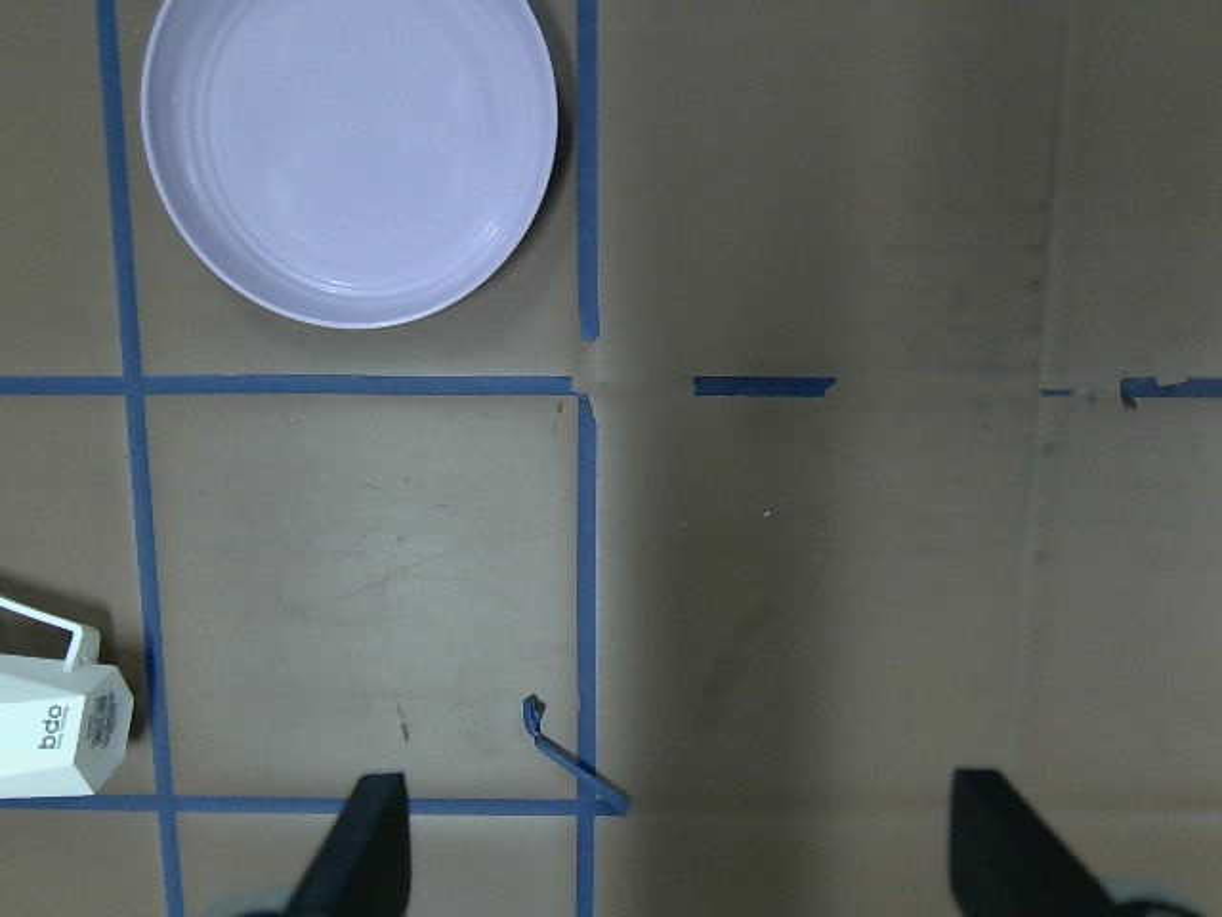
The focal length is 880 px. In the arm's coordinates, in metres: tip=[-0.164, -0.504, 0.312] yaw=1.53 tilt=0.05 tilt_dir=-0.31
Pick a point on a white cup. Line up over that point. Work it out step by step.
White cup: pixel (58, 736)
Going straight down, the gripper lands at: (647, 480)
Error right in the picture ≈ -0.291 m
Error up in the picture ≈ -0.116 m
Picture right, in the arm's axes = (cos(yaw), sin(yaw)) = (cos(1.53), sin(1.53)) = (0.041, 0.999)
Picture up, in the arm's axes = (-sin(yaw), cos(yaw)) = (-0.999, 0.041)
Move = error right × picture right + error up × picture up = -0.291 × (0.041, 0.999) + (-0.116) × (-0.999, 0.041) = (0.104, -0.295) m
Goal = tip + move = (-0.164, -0.504) + (0.104, -0.295) = (-0.060, -0.799) m
Distance to move = √(0.104² + (-0.295)²) = 0.313 m
Already lined up (within 0.02 m)? 0.313 ≥ 0.02, so no
